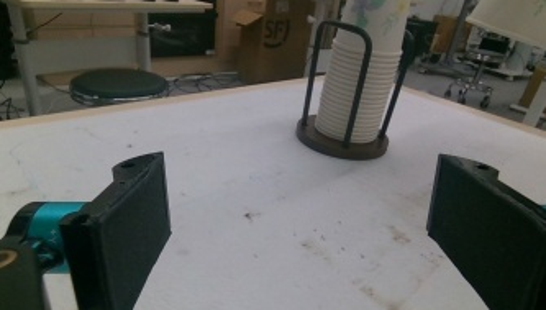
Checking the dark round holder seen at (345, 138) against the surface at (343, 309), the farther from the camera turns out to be the dark round holder seen at (345, 138).
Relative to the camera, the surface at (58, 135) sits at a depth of 0.35 meters.
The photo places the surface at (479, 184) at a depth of 0.08 meters.
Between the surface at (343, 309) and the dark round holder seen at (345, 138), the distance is 0.20 meters.
